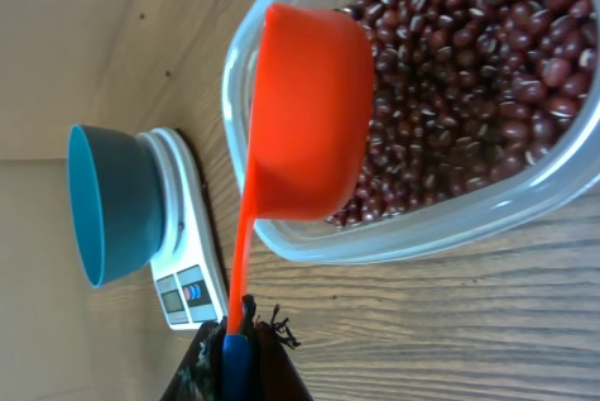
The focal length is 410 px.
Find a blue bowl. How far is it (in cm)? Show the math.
Position in the image: (114, 181)
Endpoints: (108, 129), (125, 273)
Size in the image = sqrt((125 - 108)^2 + (273 - 129)^2) = 145 px
True size: about 13.8 cm
Depth = focal length * true size / size in the image = 410 * 13.8 / 145 = 39.0 cm
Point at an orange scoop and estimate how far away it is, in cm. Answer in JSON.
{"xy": [312, 92], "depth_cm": 9.7}
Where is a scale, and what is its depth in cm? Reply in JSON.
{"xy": [186, 272], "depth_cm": 41.6}
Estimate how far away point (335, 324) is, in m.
0.27
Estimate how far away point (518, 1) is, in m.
0.13
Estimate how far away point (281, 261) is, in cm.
31.3
